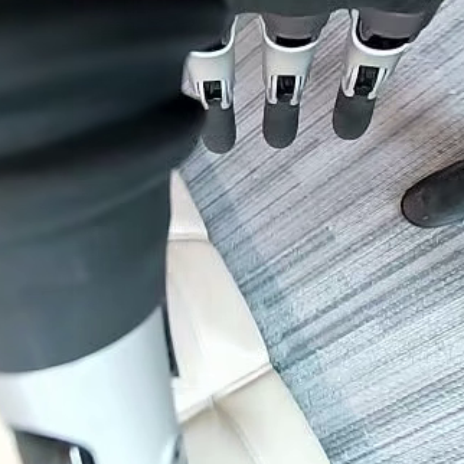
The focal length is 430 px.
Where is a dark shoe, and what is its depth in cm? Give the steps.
Location: (441, 196)
Endpoints: (430, 174), (445, 225)
Span in the image = sqrt((445 - 430)**2 + (225 - 174)**2) = 53 px
True span ~ 6.5 cm
Distance from the camera = focal length * true span / span in the image = 430 * 6.5 / 53 = 52.7 cm
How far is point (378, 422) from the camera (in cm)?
58.2
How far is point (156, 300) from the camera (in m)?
0.068
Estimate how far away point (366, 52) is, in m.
0.139
